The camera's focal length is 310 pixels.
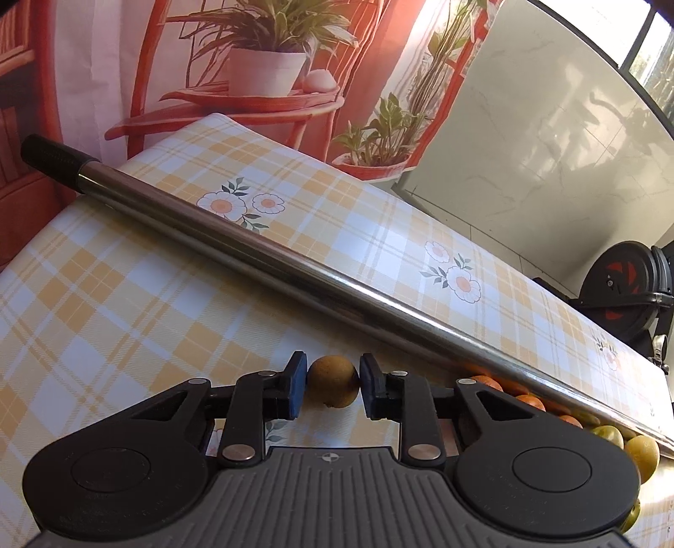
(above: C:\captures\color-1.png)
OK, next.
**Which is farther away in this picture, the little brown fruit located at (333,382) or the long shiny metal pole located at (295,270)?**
The long shiny metal pole

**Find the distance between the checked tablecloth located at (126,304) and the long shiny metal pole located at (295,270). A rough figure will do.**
Around 10 cm

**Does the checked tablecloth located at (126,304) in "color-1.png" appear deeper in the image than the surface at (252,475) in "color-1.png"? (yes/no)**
Yes

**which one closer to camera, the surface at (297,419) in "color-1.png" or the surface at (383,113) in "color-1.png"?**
The surface at (297,419) in "color-1.png"

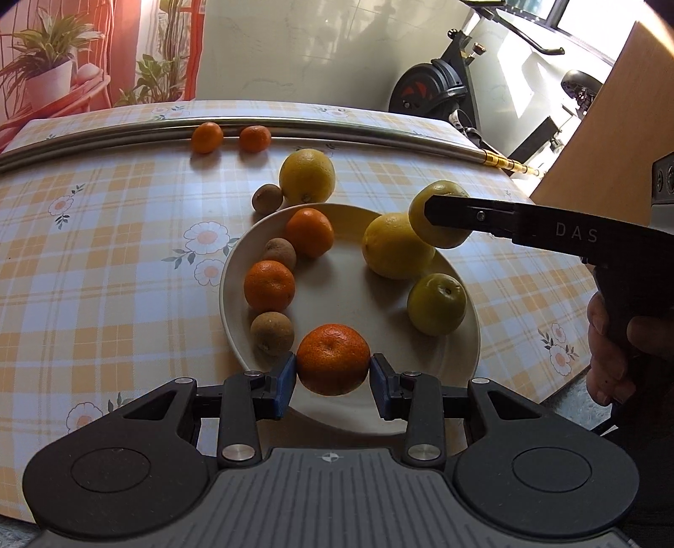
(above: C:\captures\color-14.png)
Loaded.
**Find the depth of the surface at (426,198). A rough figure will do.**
Around 19 cm

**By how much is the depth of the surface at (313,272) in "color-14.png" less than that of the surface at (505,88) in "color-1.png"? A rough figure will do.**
58 cm

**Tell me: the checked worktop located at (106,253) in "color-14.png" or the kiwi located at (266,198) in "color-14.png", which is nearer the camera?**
The checked worktop

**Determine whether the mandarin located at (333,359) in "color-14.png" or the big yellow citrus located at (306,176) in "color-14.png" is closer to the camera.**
The mandarin

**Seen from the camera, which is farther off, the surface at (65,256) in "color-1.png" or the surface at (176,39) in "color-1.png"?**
The surface at (176,39) in "color-1.png"

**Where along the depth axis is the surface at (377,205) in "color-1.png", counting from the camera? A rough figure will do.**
Around 29 cm

